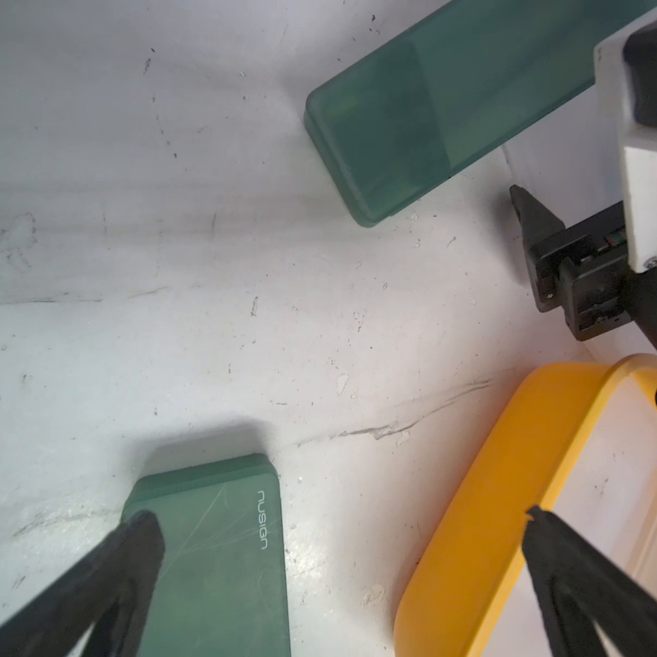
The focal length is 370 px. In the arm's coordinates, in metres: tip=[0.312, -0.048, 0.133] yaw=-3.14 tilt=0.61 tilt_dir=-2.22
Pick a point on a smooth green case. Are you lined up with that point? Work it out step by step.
Smooth green case: at (221, 605)
Going straight down, the gripper lands at: (266, 423)
Gap right in the image: about -0.025 m
Gap up in the image: about -0.072 m
Image right, in the arm's axes = (cos(yaw), sin(yaw)) = (cos(-3.14), sin(-3.14)) = (-1.000, -0.002)
Image up, in the arm's axes = (-sin(yaw), cos(yaw)) = (0.002, -1.000)
Move = gap right * image right + gap up * image up = -0.025 * (-1.000, -0.002) + (-0.072) * (0.002, -1.000) = (0.025, 0.072) m
Target = tip + move = (0.312, -0.048) + (0.025, 0.072) = (0.337, 0.024) m
Length of the move = sqrt(0.025^2 + 0.072^2) = 0.076 m
Lined up (within 0.02 m)? 0.076 >= 0.02, so no
